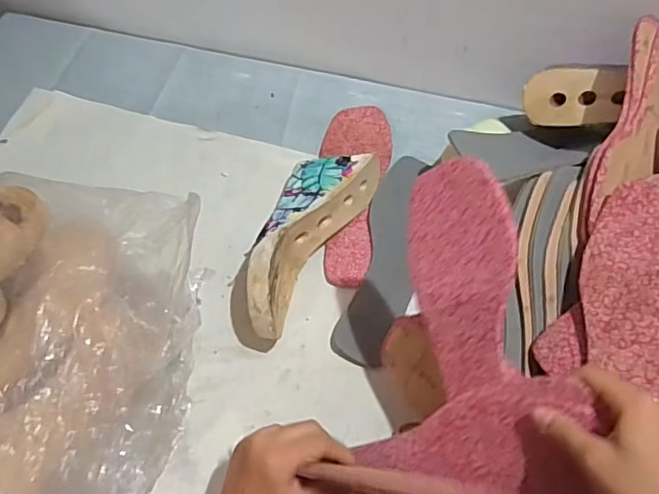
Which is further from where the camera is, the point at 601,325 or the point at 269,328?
the point at 269,328

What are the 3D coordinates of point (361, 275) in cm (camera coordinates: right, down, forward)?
(3.3, 3.1, 60.8)

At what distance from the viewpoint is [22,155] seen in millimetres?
682

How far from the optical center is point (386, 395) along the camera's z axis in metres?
0.549

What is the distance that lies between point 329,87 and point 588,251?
39.1cm

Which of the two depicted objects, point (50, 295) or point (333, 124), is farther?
point (333, 124)

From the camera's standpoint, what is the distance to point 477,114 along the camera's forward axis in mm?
715

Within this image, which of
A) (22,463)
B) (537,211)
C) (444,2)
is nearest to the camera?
(22,463)

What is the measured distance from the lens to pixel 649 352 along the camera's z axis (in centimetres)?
44.0

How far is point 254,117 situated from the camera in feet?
2.372

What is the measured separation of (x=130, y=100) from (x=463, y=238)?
516mm

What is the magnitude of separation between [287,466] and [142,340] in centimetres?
17.0

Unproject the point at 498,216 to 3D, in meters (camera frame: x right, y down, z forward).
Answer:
(0.119, -0.022, 0.405)

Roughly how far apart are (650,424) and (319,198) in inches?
13.72

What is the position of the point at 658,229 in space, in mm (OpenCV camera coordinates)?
(260, -14, 460)

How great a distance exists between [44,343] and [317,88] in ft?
1.518

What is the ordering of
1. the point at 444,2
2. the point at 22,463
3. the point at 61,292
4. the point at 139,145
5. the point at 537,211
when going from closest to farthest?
the point at 22,463
the point at 61,292
the point at 537,211
the point at 444,2
the point at 139,145

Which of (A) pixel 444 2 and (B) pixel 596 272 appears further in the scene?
(A) pixel 444 2

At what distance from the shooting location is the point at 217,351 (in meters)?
0.576

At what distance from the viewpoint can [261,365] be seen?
22.57 inches

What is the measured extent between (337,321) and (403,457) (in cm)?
16.9

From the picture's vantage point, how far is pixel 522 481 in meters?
0.405

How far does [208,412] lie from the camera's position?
0.545m
